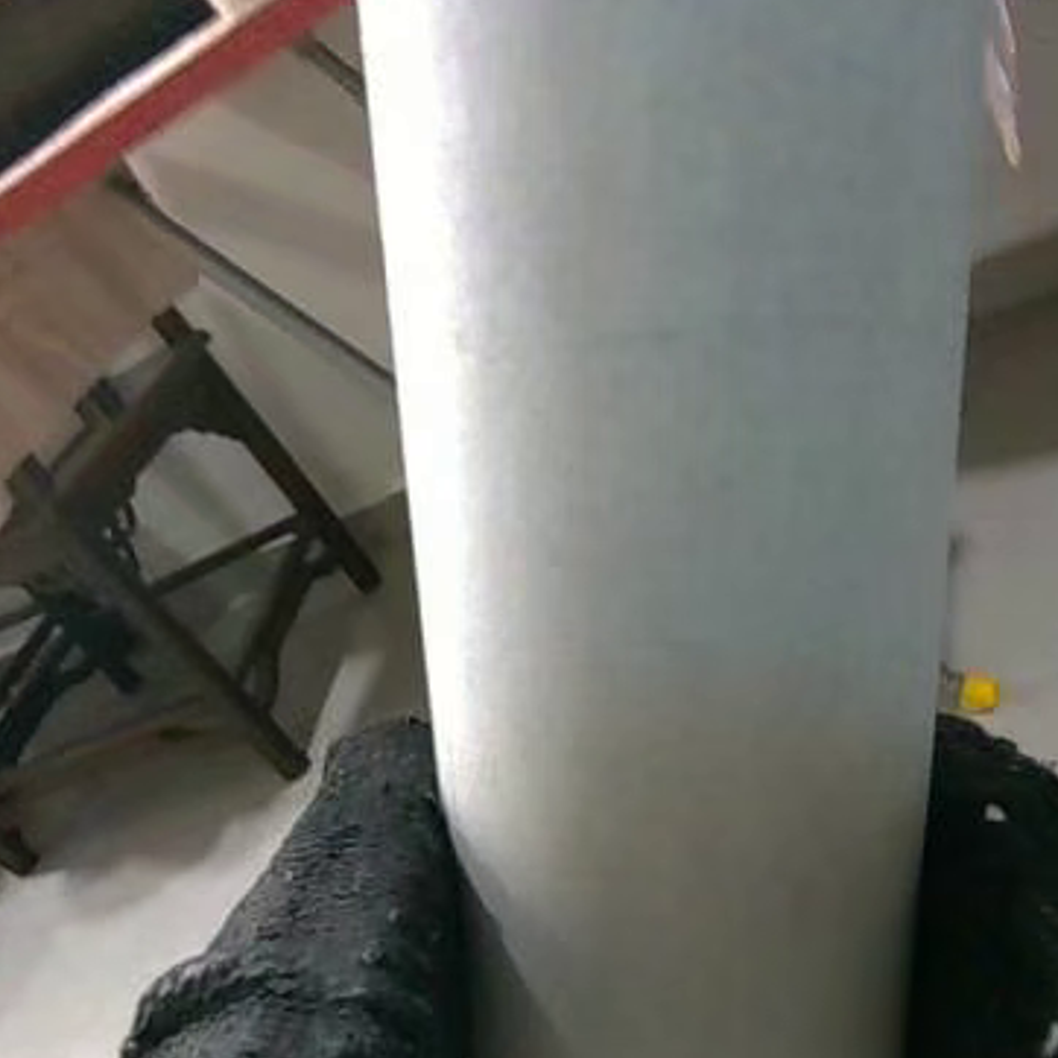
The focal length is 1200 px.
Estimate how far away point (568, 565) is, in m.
0.06
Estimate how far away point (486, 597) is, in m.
0.07
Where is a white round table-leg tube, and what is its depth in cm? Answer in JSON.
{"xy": [673, 179], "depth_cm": 5.6}
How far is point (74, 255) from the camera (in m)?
1.14
